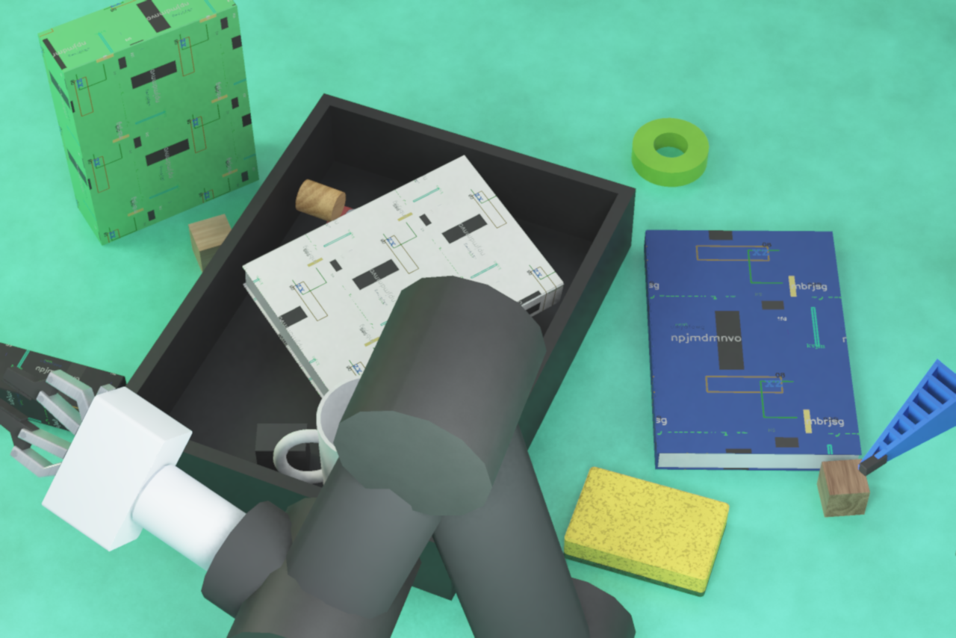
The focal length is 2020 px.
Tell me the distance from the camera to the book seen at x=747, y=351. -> Approx. 1.70m.
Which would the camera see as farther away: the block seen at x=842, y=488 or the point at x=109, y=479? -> The block seen at x=842, y=488.
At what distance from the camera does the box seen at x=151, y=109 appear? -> Approx. 1.72m.
